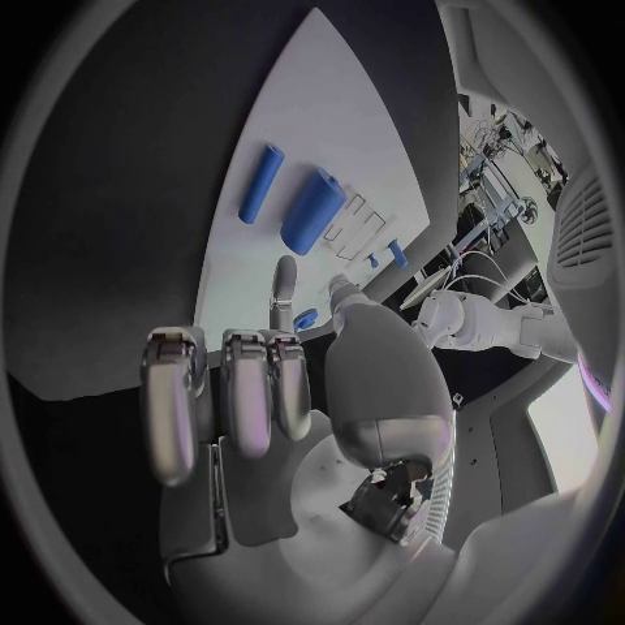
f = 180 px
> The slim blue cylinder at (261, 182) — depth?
approx. 0.103 meters
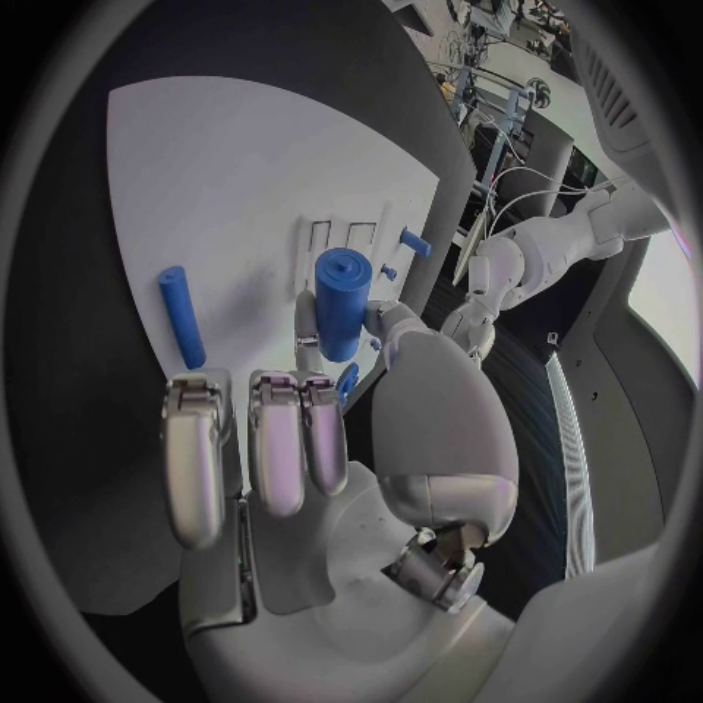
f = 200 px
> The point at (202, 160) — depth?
approx. 0.062 meters
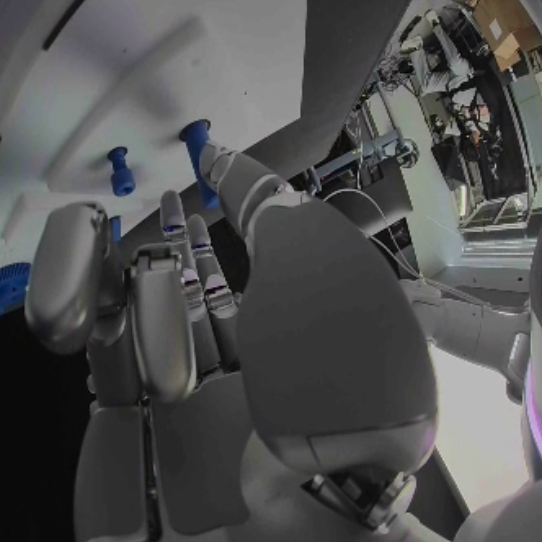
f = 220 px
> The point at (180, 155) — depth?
approx. 0.149 meters
